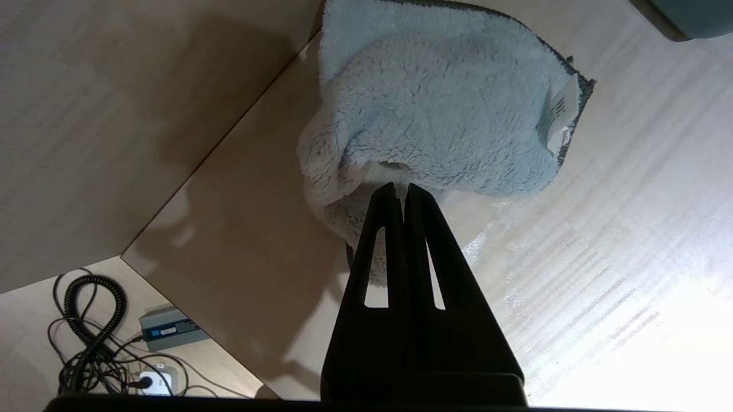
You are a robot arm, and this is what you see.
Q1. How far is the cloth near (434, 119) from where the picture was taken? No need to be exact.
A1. 15cm

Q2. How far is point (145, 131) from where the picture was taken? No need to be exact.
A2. 15cm

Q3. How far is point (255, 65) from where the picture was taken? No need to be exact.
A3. 18cm

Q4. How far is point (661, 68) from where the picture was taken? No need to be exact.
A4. 21cm

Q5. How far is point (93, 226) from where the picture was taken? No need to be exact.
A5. 17cm

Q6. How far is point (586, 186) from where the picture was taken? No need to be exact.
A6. 22cm

